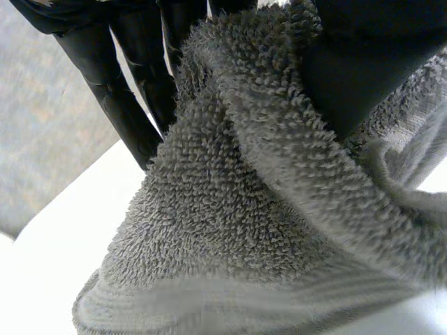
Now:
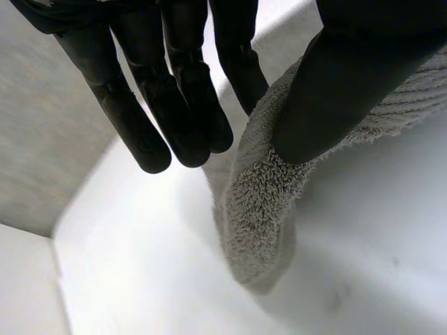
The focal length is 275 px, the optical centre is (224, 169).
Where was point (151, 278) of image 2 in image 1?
[55, 321]
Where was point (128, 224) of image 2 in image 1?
[69, 251]
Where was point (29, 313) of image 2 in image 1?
out of view
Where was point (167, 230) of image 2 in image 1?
[90, 272]
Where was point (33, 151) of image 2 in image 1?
[17, 154]
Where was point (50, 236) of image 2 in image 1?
[16, 238]
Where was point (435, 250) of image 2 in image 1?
out of view
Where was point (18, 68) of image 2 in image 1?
[18, 77]
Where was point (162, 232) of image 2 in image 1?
[86, 272]
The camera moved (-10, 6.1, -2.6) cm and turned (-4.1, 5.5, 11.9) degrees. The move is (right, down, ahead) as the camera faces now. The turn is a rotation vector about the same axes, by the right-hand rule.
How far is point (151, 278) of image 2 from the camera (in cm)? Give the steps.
In image 1: (55, 321)
Lens distortion: small
Without the rotation = (55, 321) rotated by (4.1, -5.5, -11.9) degrees = (59, 339)
Disparity in x = 59 - 151 = -92 px
Pixels from centre = 59 - 224 = -165 px
Depth = (focal length · move right - pixels from centre · move ahead) / disparity = (275 · (-10) - (-165) · (-2.6)) / (-92) = (-2750 - 429) / (-92) = -3179 / (-92) = 34.6 cm
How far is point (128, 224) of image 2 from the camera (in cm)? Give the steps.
In image 1: (69, 251)
Lens distortion: small
Without the rotation = (69, 251) rotated by (4.1, -5.5, -11.9) degrees = (56, 268)
Disparity in x = 56 - 128 = -72 px
Pixels from centre = 56 - 224 = -168 px
Depth = (focal length · move right - pixels from centre · move ahead) / disparity = (275 · (-10) - (-168) · (-2.6)) / (-72) = (-2750 - 436.8) / (-72) = -3186.8 / (-72) = 44.3 cm
